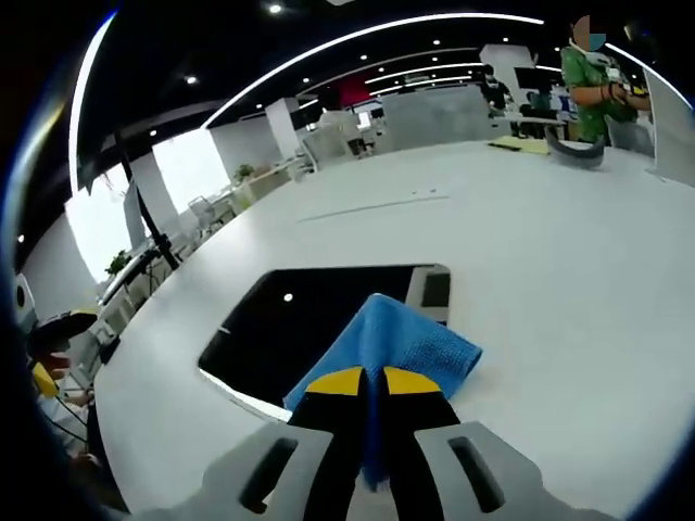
Query: Estimate, in the real 3D scene, the distance from the spot at pixel (409, 264) to the spot at pixel (320, 124).
Result: 2.002 metres
Query: Is the spot at pixel (318, 370) nearer the camera than the spot at pixel (240, 134) is?
Result: Yes
Query: The spot at pixel (320, 124) — depth?
Result: 1.729 metres
Query: how far apart the spot at pixel (368, 330) and the spot at pixel (318, 370)
Result: 0.040 metres
Query: Who's farther from the camera here, the spot at pixel (377, 159) or the spot at pixel (409, 264)?
Result: The spot at pixel (377, 159)
Query: Looking at this photo, what's the depth of the spot at pixel (368, 330)?
Result: 0.131 metres
Query: Guess how far the spot at pixel (222, 194) is from the lens.
Result: 3.690 metres
